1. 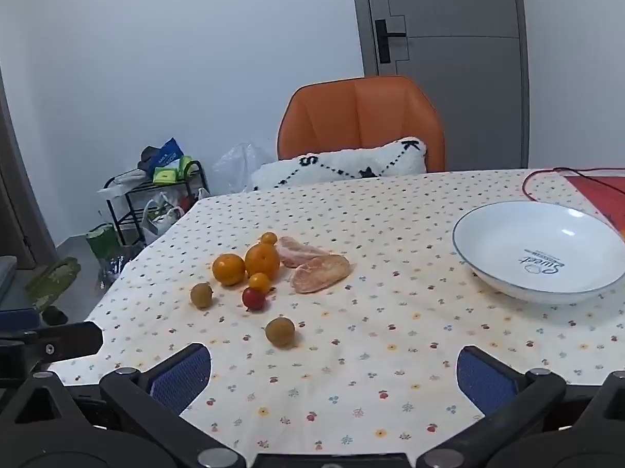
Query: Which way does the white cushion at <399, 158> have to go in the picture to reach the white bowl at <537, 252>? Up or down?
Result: Down.
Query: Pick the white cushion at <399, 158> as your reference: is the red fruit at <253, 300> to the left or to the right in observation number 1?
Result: Left.
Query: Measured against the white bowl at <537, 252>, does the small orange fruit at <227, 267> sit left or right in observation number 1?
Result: Left.
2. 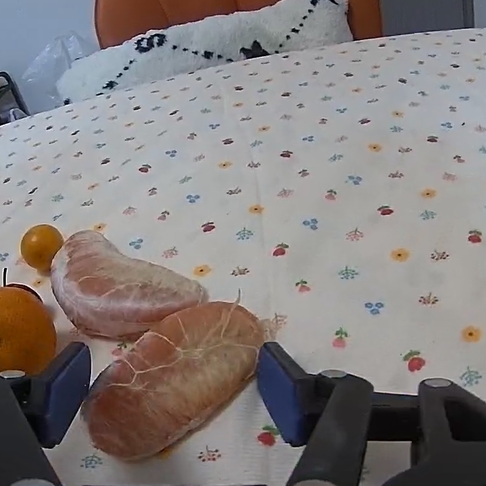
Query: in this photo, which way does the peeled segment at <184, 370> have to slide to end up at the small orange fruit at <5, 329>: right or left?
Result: Left.
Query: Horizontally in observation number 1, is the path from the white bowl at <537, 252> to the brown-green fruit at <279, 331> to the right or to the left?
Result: Left.
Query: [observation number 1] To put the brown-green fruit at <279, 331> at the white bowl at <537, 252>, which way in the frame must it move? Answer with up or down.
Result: Up.
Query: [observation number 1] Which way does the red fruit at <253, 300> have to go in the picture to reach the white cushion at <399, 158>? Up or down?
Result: Up.
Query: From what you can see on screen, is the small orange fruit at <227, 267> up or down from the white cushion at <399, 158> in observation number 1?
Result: Down.
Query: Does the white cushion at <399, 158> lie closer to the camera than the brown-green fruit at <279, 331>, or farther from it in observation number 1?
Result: Farther.
